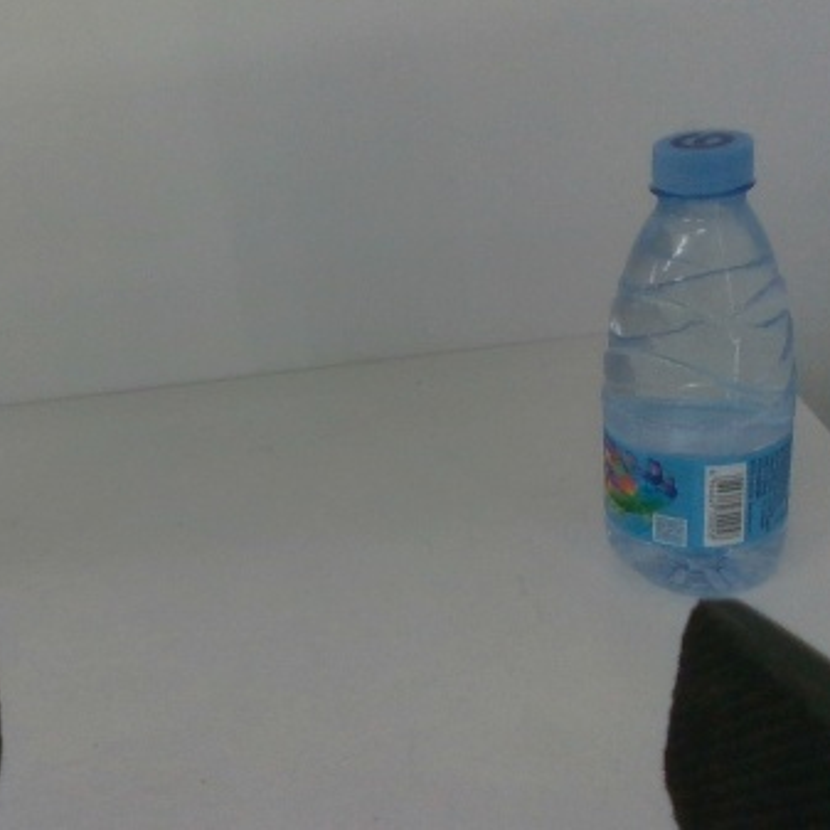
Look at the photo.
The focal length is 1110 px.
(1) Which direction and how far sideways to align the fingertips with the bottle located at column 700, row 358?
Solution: Right: 5.3 inches.
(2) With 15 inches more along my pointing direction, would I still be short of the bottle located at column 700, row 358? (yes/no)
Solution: No.
